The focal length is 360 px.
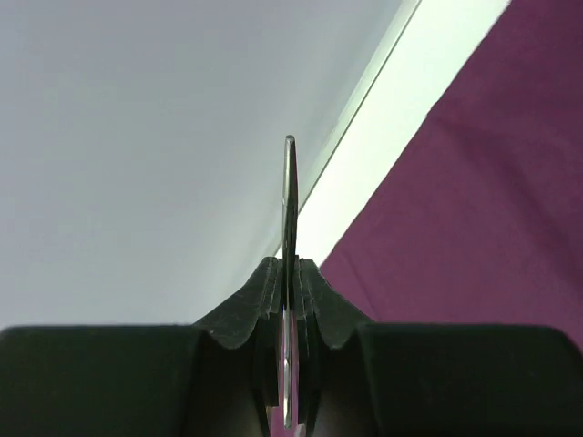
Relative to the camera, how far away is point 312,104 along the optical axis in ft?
1.501

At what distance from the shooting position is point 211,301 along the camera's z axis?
784 millimetres

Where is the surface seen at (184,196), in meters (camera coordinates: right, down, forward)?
(-0.147, -0.029, 0.501)

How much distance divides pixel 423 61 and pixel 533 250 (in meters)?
0.193

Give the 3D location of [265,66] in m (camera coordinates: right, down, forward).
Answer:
(-0.026, -0.166, 0.392)

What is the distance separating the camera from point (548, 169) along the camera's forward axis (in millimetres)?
246

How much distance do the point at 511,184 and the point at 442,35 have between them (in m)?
0.147

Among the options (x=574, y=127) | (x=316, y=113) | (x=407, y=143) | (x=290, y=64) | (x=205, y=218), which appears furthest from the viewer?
(x=205, y=218)

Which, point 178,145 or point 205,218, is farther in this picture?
point 205,218

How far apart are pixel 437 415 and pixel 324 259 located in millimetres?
457

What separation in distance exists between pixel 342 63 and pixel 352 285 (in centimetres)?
26.6

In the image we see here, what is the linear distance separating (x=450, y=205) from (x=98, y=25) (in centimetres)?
34.1

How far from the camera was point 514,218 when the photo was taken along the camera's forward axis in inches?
10.50

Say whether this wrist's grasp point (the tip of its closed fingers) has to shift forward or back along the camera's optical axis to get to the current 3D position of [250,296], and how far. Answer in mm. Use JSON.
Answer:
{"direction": "back", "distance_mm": 51}

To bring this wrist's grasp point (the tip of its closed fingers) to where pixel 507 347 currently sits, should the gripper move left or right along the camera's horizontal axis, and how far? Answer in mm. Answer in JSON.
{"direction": "right", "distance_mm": 22}

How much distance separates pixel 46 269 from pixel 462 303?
0.536m

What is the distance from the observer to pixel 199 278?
2.256 ft

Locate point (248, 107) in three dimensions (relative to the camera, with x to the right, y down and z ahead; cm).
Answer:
(-4.9, -13.0, 42.6)

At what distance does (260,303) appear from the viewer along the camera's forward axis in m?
0.093

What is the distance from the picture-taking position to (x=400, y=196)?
1.193 ft

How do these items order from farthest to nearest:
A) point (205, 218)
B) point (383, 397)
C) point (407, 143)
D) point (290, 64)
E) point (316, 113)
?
1. point (205, 218)
2. point (316, 113)
3. point (290, 64)
4. point (407, 143)
5. point (383, 397)

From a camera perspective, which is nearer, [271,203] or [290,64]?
[290,64]

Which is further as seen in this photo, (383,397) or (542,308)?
(542,308)

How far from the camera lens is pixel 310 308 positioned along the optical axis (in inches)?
3.56

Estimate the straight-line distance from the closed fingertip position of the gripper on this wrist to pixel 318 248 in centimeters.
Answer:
35.2

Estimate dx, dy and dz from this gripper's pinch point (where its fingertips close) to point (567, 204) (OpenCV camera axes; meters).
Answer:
(0.188, -0.027, 0.088)

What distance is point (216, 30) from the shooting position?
343mm
